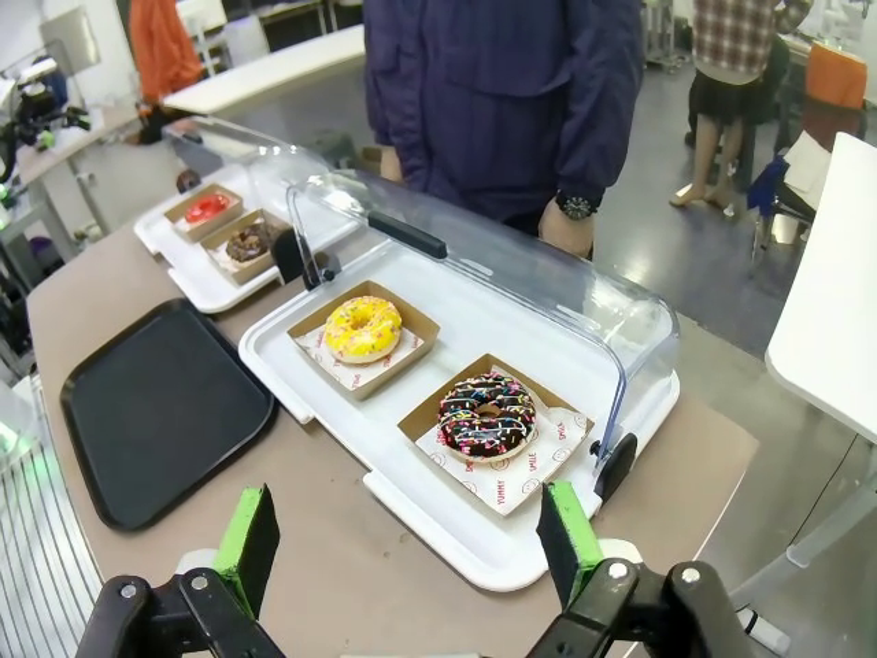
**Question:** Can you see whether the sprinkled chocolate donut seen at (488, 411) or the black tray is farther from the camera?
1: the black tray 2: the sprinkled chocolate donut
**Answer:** 1: the black tray

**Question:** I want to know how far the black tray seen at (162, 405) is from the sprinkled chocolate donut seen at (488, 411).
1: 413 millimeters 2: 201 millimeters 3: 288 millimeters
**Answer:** 1: 413 millimeters

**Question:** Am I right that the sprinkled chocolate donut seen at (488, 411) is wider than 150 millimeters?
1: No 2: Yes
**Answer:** 1: No

